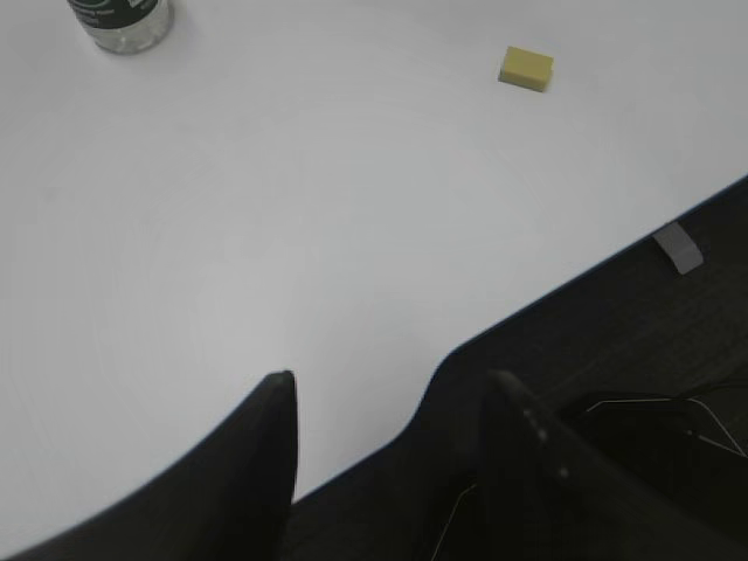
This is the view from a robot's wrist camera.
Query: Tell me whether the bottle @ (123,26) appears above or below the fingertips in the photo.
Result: above
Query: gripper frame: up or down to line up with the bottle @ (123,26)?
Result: up
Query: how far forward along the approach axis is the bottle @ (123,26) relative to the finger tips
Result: 29.9 cm
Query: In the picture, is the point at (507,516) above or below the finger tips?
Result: below
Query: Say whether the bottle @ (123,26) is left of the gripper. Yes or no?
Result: yes
